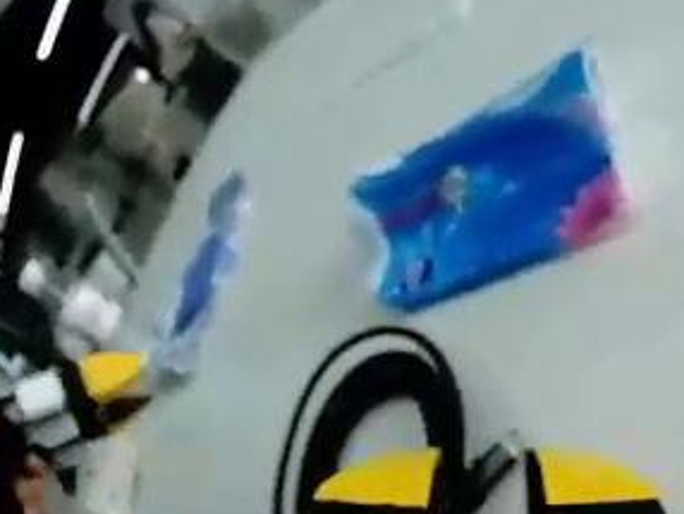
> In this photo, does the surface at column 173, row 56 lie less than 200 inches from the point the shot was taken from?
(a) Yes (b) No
a
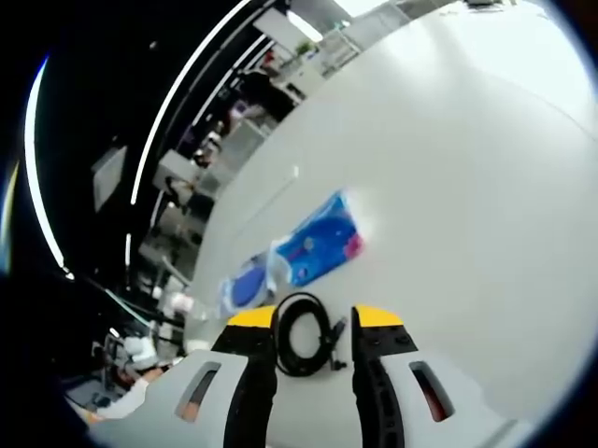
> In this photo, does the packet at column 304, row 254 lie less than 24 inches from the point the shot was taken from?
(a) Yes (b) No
a
